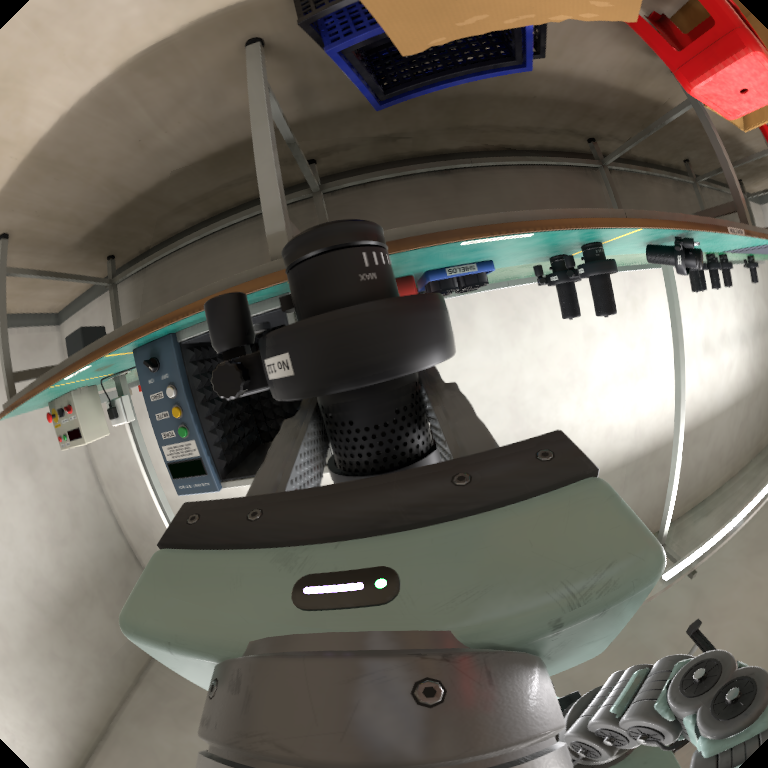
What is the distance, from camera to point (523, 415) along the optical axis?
59.23 inches

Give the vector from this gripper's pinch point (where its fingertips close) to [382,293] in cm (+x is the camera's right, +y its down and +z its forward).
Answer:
(0.6, -4.7, -4.7)

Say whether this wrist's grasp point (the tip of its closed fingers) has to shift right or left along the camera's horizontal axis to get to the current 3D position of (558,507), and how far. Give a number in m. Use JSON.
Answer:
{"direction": "right", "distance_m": 0.039}

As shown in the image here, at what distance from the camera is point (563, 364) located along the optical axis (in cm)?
146.1

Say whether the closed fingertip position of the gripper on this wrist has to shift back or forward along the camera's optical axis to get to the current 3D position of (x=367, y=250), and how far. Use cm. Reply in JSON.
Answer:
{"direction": "back", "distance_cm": 5.2}

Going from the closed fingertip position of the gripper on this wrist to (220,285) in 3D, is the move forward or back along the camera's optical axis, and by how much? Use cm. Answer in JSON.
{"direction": "forward", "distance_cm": 30.4}

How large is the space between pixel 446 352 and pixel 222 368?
0.104 metres

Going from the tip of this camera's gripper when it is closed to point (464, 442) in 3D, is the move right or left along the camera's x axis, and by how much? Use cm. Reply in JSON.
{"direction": "right", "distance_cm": 3.2}

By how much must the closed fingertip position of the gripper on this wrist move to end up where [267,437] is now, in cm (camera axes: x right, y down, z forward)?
(-31.4, 14.1, 63.3)

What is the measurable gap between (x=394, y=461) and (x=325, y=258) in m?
0.097

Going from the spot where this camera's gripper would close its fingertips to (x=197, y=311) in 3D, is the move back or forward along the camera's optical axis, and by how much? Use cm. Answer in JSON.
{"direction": "forward", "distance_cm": 26.9}

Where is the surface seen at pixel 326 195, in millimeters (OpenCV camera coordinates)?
(-283, -928, 1343)

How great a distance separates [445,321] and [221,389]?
0.361 ft

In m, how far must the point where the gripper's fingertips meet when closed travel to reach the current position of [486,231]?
0.384

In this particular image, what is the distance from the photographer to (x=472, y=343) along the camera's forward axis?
4.762ft

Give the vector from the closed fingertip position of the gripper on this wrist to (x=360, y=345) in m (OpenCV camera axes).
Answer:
(-0.002, -0.020, -0.072)

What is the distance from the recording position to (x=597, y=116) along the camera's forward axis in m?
0.858

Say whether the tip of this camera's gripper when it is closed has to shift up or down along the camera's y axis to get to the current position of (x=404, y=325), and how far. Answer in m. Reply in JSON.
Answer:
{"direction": "up", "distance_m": 0.028}

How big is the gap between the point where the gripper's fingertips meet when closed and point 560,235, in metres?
0.508

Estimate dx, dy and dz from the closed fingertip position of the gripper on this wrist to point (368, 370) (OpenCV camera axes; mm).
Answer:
(1, -11, -70)
